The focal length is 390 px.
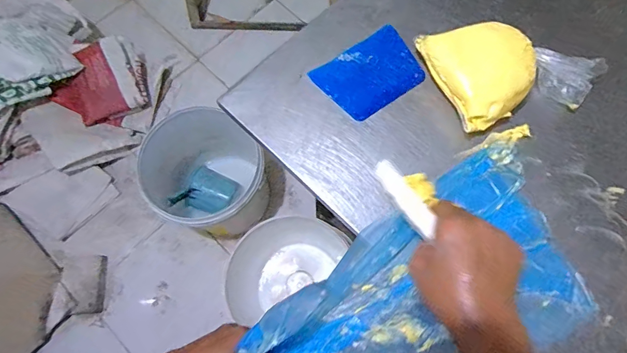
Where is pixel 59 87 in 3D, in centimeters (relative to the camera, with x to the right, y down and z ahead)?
(-95.9, -33.8, 152.3)

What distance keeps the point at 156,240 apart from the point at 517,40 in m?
1.325

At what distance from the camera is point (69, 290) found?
4.573 ft

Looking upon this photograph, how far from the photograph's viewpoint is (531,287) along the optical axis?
1.336ft

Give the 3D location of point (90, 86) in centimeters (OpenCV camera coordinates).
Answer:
(-85.8, -34.8, 155.2)

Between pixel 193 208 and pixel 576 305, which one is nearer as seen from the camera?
pixel 576 305

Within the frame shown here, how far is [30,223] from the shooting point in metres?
1.479

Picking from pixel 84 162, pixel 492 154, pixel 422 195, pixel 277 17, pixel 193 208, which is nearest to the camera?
pixel 422 195

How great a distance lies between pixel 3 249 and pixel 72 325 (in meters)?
0.369

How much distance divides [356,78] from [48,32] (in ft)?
5.708

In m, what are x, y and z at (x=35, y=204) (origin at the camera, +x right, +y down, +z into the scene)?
(-1.036, 0.103, 1.510)

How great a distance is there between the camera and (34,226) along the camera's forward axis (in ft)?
4.815

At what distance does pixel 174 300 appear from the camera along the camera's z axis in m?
1.434

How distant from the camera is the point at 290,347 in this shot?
37.0 cm

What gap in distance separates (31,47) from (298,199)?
4.024ft

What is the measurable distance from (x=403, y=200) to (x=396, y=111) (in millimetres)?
169

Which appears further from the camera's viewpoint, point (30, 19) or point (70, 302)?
point (30, 19)

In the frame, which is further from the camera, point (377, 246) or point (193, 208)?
point (193, 208)

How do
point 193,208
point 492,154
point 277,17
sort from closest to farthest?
point 492,154 < point 193,208 < point 277,17

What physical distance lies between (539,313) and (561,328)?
0.027m

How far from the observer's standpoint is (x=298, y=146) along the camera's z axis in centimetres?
47.1

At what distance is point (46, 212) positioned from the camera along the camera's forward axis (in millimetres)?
1504

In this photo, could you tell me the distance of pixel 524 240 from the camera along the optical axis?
418mm
